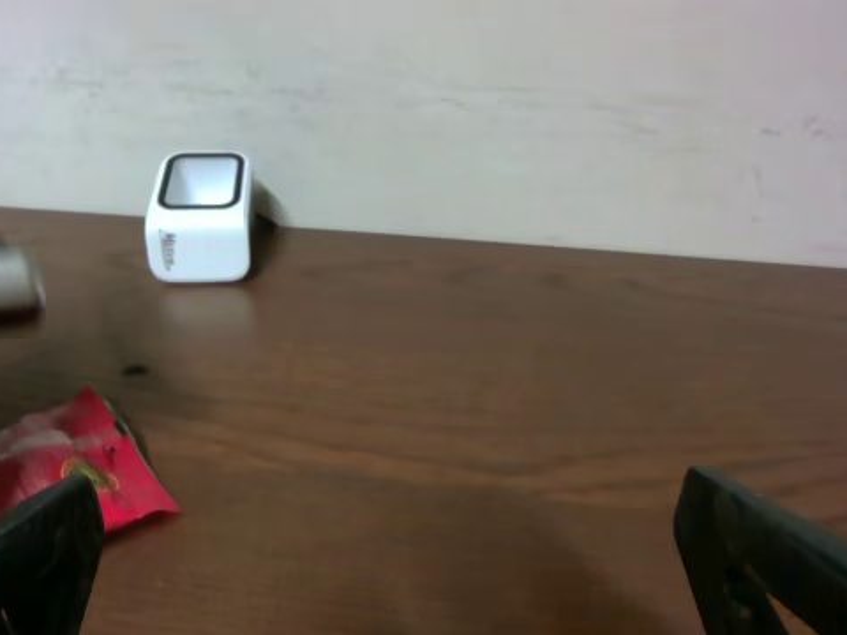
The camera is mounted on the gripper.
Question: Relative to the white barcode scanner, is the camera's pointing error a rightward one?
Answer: yes

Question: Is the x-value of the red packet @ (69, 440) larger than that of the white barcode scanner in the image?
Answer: no

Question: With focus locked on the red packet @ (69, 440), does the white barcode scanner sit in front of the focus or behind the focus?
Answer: behind the focus

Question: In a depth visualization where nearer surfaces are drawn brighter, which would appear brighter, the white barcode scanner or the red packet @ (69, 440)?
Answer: the red packet

